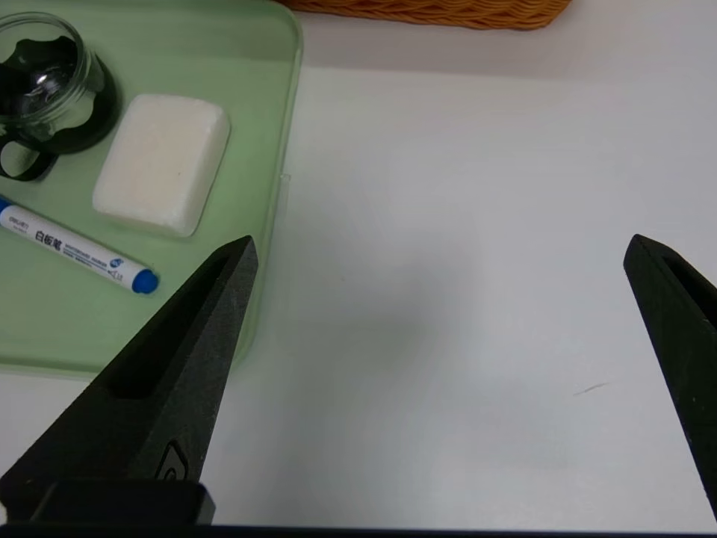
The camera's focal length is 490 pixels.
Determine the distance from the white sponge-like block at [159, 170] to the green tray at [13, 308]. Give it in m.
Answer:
Estimated: 0.126 m.
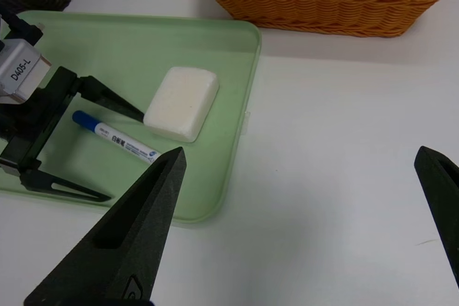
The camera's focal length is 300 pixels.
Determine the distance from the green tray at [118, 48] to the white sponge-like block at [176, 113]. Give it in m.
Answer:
Estimated: 0.171 m.
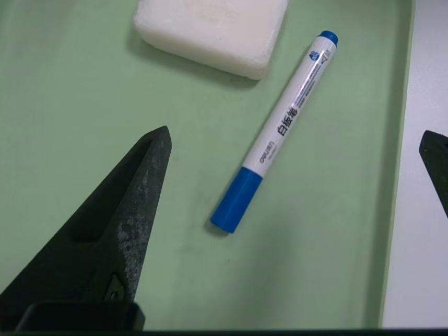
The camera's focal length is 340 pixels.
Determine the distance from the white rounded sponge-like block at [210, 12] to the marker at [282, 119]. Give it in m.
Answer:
Estimated: 0.076 m.
